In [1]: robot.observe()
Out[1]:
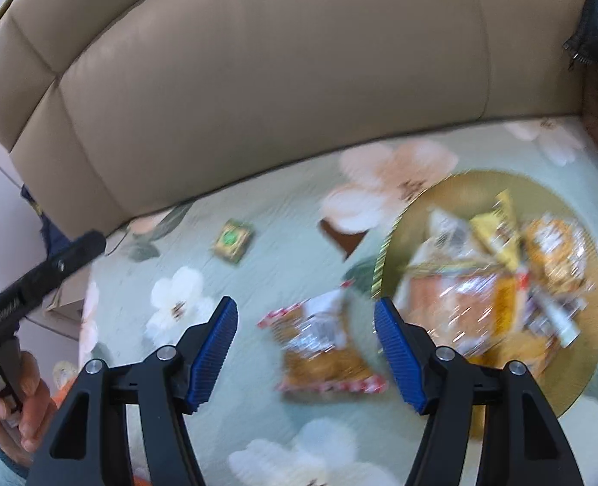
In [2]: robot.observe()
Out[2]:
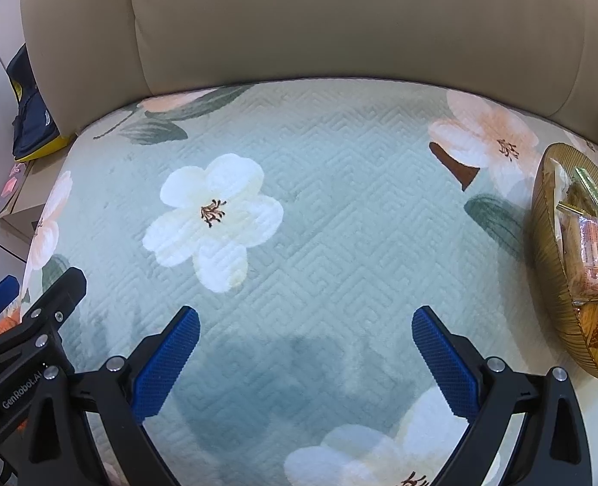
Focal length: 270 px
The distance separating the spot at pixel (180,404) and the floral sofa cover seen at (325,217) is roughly 0.192 metres.
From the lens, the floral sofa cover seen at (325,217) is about 0.220 metres away.
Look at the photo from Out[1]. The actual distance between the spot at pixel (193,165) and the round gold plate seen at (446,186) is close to 0.343 metres.
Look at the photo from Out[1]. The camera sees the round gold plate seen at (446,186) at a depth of 0.238 metres.
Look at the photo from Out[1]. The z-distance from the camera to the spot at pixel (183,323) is 0.343 metres.
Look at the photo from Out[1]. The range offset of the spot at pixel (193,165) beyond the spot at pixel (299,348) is 0.123 metres.
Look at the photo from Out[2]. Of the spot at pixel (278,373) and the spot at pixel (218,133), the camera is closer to the spot at pixel (278,373).
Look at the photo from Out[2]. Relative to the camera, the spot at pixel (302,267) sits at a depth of 0.204 metres.
